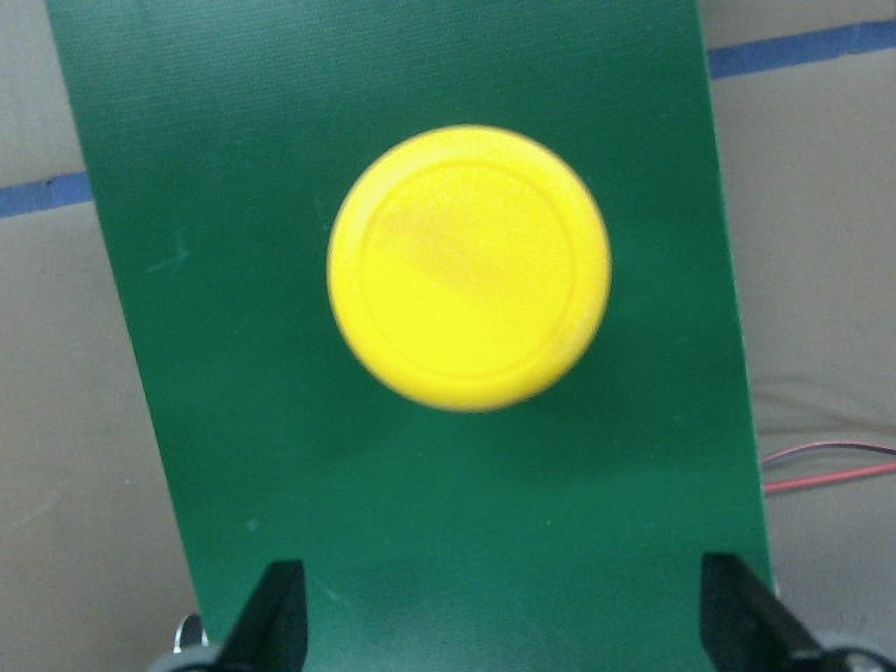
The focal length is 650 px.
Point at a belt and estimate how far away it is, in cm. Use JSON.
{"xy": [504, 629], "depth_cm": 17.3}
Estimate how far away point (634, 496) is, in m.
0.167
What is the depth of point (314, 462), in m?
0.166
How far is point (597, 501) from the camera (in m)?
0.167
